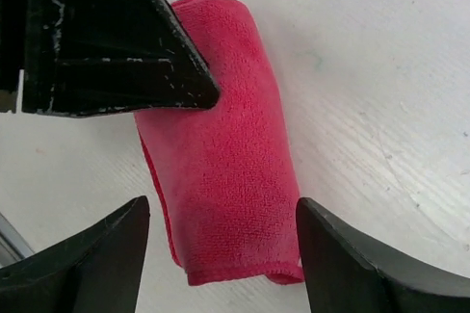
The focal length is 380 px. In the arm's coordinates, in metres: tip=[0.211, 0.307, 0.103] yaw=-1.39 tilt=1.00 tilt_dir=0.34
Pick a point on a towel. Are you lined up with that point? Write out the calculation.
Towel: at (221, 164)
Where the gripper would land, going straight down: (234, 205)
Gap right in the image ≈ -0.007 m
Gap up in the image ≈ 0.019 m
Image right, in the arm's axes = (cos(yaw), sin(yaw)) = (cos(-1.39), sin(-1.39)) = (0.180, -0.984)
Image up, in the arm's axes = (-sin(yaw), cos(yaw)) = (0.984, 0.180)
Move = gap right × image right + gap up × image up = -0.007 × (0.180, -0.984) + 0.019 × (0.984, 0.180) = (0.017, 0.010) m
Target = tip + move = (0.211, 0.307) + (0.017, 0.010) = (0.228, 0.317) m
Length of the move = √(0.017² + 0.010²) = 0.01972 m
Lined up (within 0.02 m)? 0.01972 < 0.02, so yes
